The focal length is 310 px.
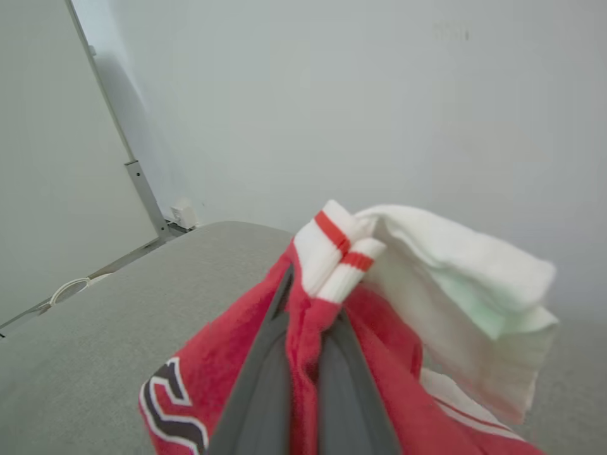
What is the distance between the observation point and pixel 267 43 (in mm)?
626

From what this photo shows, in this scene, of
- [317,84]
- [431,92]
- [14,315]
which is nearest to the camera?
[431,92]

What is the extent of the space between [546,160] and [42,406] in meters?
0.659

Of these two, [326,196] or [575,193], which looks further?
[326,196]

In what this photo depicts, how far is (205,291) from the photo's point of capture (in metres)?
0.387

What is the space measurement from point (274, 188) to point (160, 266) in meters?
0.433

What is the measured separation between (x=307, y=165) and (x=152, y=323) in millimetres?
482

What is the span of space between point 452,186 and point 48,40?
1064 millimetres

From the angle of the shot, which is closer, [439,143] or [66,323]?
[66,323]

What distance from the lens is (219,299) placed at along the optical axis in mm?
367

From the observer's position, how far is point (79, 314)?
0.406 m

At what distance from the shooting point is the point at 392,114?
0.533 m

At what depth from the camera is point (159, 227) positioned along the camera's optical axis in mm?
1175

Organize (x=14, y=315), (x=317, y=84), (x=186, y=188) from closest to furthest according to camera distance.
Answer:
(x=317, y=84) → (x=14, y=315) → (x=186, y=188)

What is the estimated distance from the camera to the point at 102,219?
1.022 meters

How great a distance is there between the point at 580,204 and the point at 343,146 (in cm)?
39.9

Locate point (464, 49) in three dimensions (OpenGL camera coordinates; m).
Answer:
(0.225, 0.249, -0.423)

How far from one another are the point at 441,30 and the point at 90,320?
0.610 metres

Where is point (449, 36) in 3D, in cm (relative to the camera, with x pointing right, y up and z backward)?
(20.5, 27.0, -42.6)

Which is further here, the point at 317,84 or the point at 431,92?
the point at 317,84

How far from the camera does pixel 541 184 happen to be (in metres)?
0.441

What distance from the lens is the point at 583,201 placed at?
0.417 m

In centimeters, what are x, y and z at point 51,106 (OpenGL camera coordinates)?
(-69.9, 33.6, -84.6)
